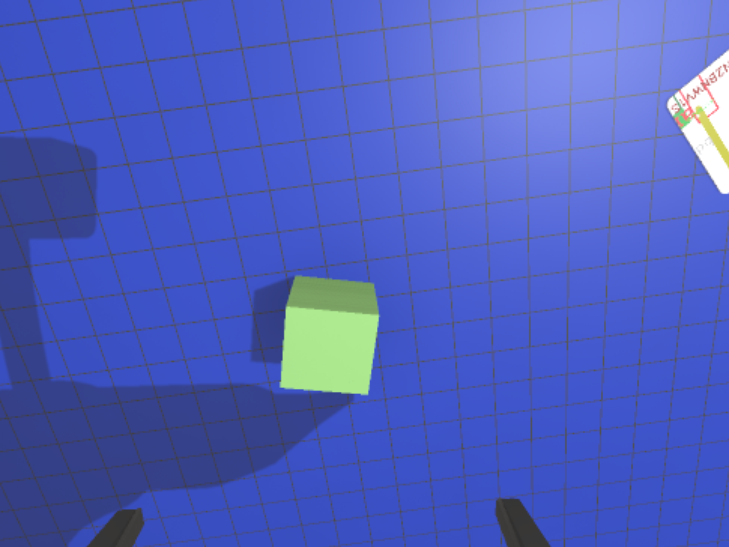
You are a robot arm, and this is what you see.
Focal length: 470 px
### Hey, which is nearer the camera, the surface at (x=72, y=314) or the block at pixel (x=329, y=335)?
The block at pixel (x=329, y=335)

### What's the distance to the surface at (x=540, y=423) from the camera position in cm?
25.0 centimeters

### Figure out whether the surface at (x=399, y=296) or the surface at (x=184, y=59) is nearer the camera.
The surface at (x=184, y=59)

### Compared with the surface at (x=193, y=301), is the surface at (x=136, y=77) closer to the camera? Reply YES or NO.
YES

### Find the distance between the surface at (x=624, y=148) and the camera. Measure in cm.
20.4 centimeters

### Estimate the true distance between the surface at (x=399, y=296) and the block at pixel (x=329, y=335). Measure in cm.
4.9 centimeters

